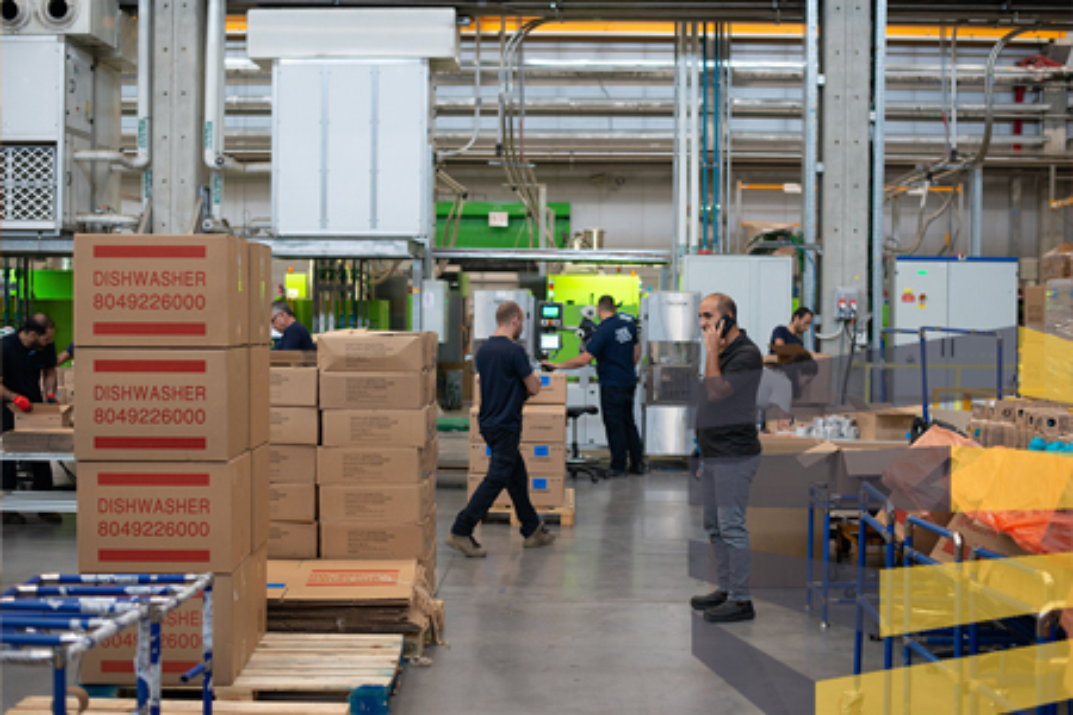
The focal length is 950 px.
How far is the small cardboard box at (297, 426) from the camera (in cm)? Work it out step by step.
Endpoints: (269, 426), (319, 426)
Physical size ≈ 23.6 cm
Size in pixels = 319 - 269 = 50 px
Depth = focal length · physical size / size in pixels = 950 · 23.6 / 50 = 448.4 cm
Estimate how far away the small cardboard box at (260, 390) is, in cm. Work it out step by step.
Endpoints: (259, 344), (259, 445)
Physical size ≈ 36.5 cm
Size in pixels = 445 - 344 = 101 px
Depth = focal length · physical size / size in pixels = 950 · 36.5 / 101 = 343.3 cm
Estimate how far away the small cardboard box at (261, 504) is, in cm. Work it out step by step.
Endpoints: (260, 445), (259, 548)
Physical size ≈ 37.2 cm
Size in pixels = √((260 - 259)² + (548 - 445)²) = 103 px
Depth = focal length · physical size / size in pixels = 950 · 37.2 / 103 = 343.1 cm
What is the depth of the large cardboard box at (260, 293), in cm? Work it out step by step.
Endpoints: (259, 243), (259, 344)
Physical size ≈ 37.1 cm
Size in pixels = 344 - 243 = 101 px
Depth = focal length · physical size / size in pixels = 950 · 37.1 / 101 = 349.0 cm
